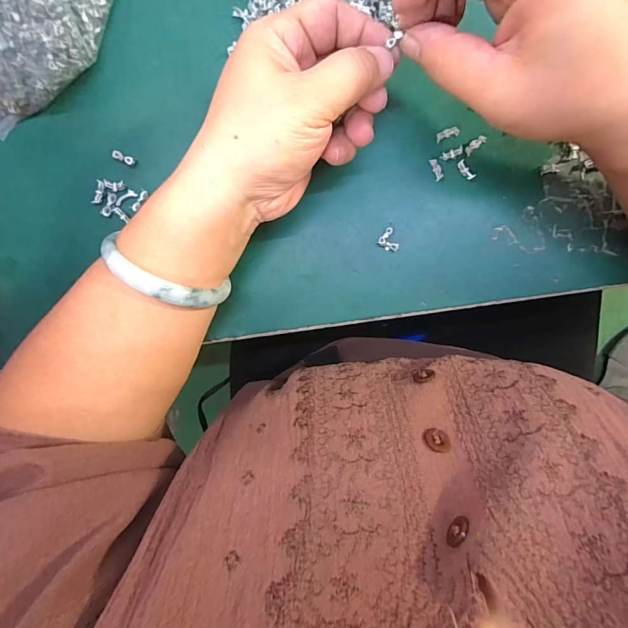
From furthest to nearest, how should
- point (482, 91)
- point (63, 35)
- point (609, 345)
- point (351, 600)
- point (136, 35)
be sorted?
point (609, 345) > point (136, 35) > point (63, 35) > point (482, 91) > point (351, 600)

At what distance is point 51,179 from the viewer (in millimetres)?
256

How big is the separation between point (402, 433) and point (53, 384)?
17.7cm

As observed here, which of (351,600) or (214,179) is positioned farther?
(214,179)

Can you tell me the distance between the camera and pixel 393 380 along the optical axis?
227mm

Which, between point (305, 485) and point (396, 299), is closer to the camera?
point (305, 485)

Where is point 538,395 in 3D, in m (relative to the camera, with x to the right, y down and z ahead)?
(0.115, 0.042, 0.201)

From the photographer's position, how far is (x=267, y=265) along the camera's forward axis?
25.3cm

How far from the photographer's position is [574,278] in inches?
9.50

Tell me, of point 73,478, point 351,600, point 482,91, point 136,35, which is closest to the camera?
point 351,600

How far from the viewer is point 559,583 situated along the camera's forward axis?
0.481 feet

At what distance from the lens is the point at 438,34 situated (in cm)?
17.3

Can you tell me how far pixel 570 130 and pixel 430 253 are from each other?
0.096 meters

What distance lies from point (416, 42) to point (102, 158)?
0.651ft

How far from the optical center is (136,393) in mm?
210

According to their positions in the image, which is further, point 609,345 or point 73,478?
point 609,345

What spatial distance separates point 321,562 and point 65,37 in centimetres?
30.0

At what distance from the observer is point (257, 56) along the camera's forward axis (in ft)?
0.561

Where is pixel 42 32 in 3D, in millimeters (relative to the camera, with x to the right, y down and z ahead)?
(-153, -159, 221)

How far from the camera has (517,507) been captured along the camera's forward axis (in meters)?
0.157

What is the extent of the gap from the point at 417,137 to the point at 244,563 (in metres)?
0.241

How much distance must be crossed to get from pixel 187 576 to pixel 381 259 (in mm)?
189

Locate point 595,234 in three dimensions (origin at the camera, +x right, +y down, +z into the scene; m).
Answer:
(0.171, -0.048, 0.239)
